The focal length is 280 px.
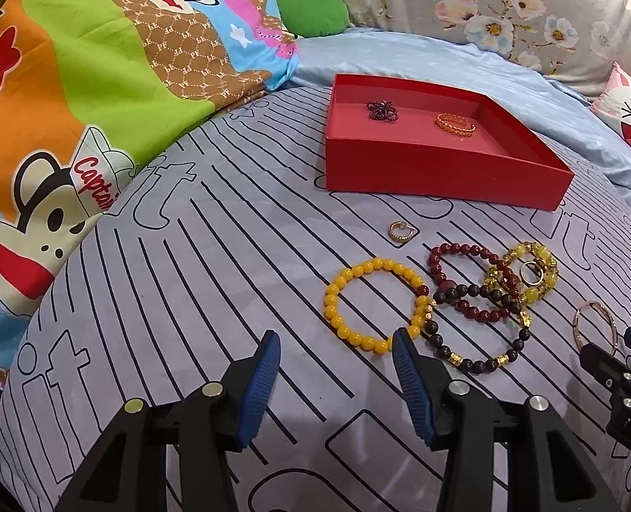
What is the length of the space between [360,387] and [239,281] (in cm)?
9.8

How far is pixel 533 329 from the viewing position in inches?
5.48

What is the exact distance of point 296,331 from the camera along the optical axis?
15.2 centimetres

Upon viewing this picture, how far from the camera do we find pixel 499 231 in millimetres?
195

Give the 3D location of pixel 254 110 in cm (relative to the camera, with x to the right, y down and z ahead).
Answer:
(-9.1, -21.2, 36.3)

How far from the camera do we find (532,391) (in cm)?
11.3

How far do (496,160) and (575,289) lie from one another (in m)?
0.127

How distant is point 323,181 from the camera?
0.239 meters

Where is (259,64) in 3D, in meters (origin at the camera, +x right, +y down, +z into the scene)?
(-0.105, -0.339, 0.408)

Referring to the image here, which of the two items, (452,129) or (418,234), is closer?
(418,234)

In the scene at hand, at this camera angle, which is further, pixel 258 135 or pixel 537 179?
pixel 258 135

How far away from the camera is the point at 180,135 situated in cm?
29.1

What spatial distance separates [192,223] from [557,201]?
1.111ft

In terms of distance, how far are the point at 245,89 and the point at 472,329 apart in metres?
0.409

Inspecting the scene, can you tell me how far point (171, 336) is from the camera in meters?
0.149

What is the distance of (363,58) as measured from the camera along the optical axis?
19.03 inches

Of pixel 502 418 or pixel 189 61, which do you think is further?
pixel 189 61
